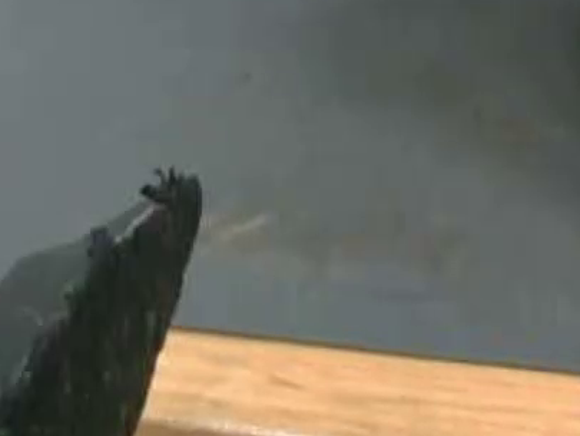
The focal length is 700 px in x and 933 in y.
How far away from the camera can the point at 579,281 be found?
207 millimetres

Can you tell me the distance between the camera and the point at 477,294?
21.1 centimetres

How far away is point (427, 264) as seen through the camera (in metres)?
0.226

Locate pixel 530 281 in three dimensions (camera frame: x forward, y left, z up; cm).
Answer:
(21.1, -7.6, -1.5)

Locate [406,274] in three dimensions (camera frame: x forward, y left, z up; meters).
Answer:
(0.224, -0.038, -0.014)

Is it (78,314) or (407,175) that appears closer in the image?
(78,314)

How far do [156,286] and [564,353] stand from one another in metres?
0.121

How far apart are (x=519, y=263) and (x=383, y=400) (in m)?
0.065

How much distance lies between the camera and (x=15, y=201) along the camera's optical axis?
0.974 feet

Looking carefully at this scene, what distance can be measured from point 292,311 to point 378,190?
0.064 metres

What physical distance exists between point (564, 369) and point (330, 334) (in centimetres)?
6.8

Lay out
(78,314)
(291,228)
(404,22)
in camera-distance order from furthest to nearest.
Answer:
(404,22) → (291,228) → (78,314)

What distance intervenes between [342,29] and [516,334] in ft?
0.777

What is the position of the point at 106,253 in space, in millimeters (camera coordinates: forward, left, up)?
(104, 24, -3)

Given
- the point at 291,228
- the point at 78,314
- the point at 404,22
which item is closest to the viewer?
the point at 78,314

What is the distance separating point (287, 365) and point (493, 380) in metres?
0.058

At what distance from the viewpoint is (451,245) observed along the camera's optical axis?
0.761 feet

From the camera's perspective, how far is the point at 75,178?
305 millimetres

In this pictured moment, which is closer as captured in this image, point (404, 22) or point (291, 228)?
point (291, 228)

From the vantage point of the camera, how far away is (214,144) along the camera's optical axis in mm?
313

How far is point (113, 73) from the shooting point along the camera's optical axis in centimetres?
39.2

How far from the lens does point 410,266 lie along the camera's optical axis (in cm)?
22.7
